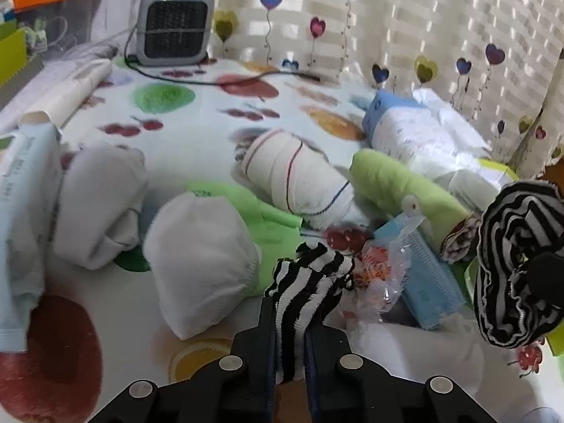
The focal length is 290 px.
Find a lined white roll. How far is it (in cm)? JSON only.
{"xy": [297, 174], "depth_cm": 19.0}
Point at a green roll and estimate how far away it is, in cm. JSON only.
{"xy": [401, 188], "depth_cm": 19.3}
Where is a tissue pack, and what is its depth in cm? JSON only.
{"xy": [420, 131], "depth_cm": 24.8}
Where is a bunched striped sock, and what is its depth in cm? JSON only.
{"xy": [519, 240], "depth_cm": 10.1}
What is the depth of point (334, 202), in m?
0.189
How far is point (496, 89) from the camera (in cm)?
63.2
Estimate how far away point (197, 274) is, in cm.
12.0
